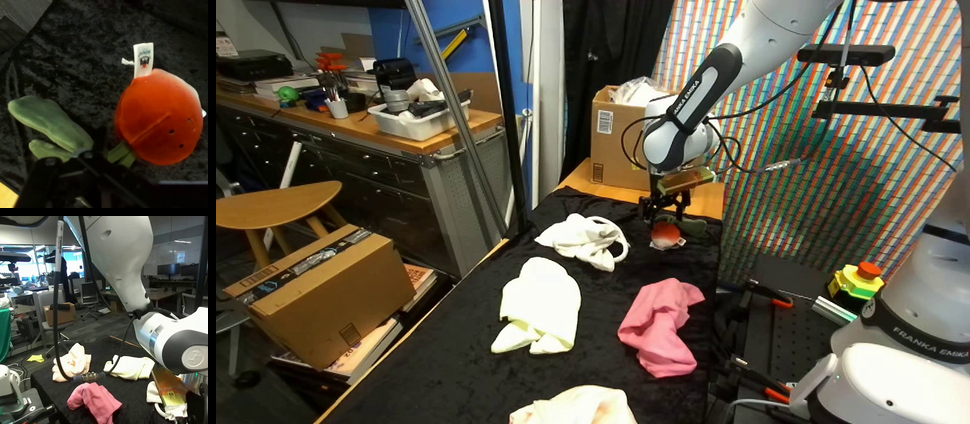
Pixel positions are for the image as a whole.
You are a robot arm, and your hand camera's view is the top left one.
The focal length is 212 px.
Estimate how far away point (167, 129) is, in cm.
14.8
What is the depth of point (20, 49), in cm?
22.3
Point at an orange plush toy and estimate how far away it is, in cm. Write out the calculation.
Location: (159, 115)
Endpoints: (119, 99), (200, 135)
Span in pixels = sqrt((200 - 119)^2 + (135 - 99)^2) = 89 px
Physical span: about 6.6 cm
Distance from the camera = focal length * physical span / span in pixels = 212 * 6.6 / 89 = 15.7 cm
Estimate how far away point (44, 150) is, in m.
0.199
